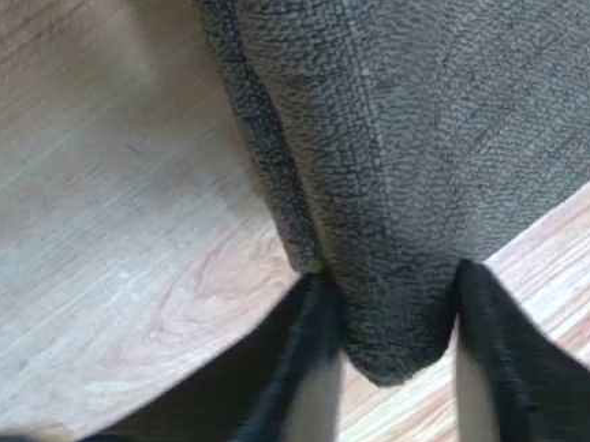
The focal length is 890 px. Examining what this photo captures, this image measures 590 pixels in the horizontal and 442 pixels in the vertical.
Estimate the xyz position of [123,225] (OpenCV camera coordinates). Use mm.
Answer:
(-28, 1, 152)

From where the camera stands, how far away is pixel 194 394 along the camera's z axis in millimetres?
91

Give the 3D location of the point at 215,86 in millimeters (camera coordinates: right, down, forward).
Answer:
(-12, -22, 144)

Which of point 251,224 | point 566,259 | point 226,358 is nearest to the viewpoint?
point 226,358

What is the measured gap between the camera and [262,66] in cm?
13.3

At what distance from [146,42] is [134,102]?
0.01m

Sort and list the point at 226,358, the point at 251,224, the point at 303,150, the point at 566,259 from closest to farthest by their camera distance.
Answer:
the point at 226,358 → the point at 303,150 → the point at 251,224 → the point at 566,259

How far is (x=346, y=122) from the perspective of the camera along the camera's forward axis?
0.439 ft

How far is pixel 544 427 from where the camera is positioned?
0.08 meters

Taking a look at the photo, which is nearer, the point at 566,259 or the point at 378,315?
the point at 378,315

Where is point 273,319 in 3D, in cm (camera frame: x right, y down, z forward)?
(-0.2, 1.3, 11.6)

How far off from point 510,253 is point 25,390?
10.9 centimetres

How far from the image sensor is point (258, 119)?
0.14m

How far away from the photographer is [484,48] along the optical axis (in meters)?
0.15

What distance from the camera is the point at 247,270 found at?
172mm

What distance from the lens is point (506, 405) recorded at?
0.285ft

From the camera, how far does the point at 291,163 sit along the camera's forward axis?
14.5 centimetres

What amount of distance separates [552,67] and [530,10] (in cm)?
1.4

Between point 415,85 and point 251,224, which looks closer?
point 415,85

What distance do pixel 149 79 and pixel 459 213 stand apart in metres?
0.06

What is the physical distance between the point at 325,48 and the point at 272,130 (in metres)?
0.02

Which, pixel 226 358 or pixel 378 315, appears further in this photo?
pixel 378 315

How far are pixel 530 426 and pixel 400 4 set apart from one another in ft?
0.25
